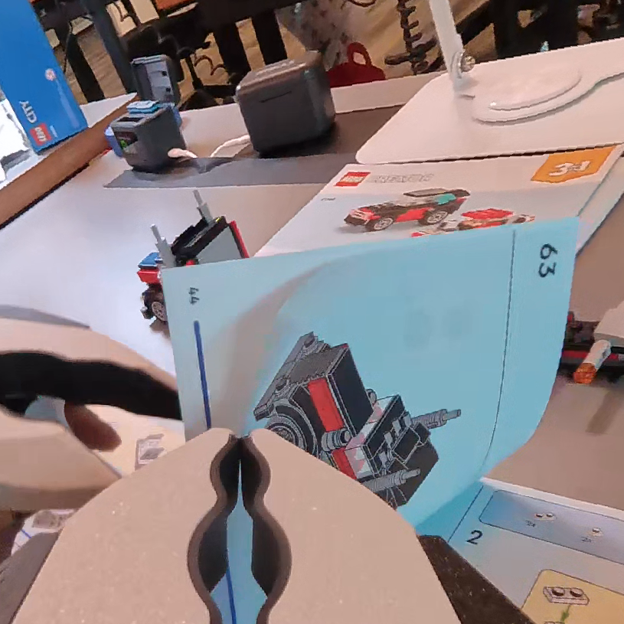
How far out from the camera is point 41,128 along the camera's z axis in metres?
0.821

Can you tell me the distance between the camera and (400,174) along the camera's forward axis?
492mm

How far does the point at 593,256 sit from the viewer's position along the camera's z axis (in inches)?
13.47

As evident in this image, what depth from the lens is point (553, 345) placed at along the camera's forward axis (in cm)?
20.3

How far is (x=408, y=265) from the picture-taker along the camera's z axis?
173mm

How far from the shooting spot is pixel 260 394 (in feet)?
0.495

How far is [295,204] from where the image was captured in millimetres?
518

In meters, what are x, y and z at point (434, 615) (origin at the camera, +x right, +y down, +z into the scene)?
(0.017, 0.041, 0.077)

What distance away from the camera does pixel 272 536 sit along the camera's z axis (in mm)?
91

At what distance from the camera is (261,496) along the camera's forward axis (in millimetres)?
100
